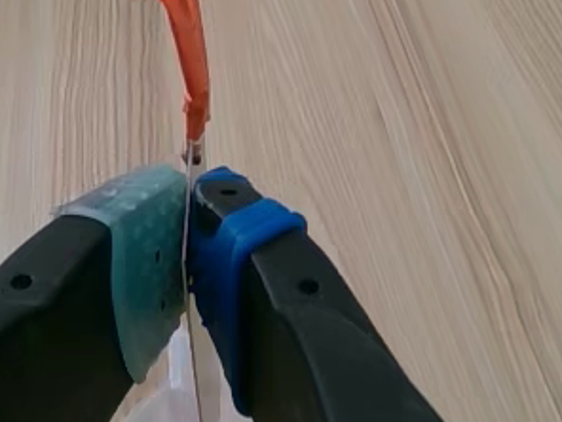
### Pixel (399, 69) is how far from the camera? Tell me briefly.
The depth is 528 millimetres.

### Distance, pixel (314, 168) to pixel (291, 75)? Tell me briefly.
Roughly 84 millimetres.

### How far off is pixel (232, 2) from whoever took this picture? Tell me briefly.
Depth: 567 millimetres.

### Range to pixel (147, 407)? Tell me briefly.
It's roughly 382 millimetres from the lens.

### Tell me the distance from the viewpoint to pixel (327, 101). Tell me briefly.
508 millimetres.

